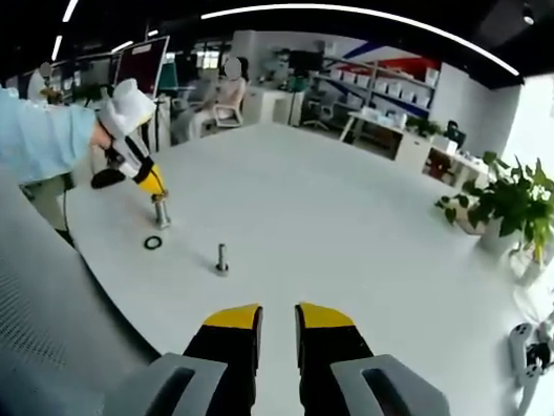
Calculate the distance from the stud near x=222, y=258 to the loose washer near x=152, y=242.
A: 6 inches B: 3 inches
A
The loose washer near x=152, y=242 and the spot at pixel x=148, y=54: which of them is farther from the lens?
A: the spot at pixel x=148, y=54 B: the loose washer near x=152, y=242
A
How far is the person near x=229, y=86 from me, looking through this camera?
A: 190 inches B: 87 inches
B
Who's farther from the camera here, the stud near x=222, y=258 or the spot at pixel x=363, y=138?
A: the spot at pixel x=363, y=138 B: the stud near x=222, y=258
A
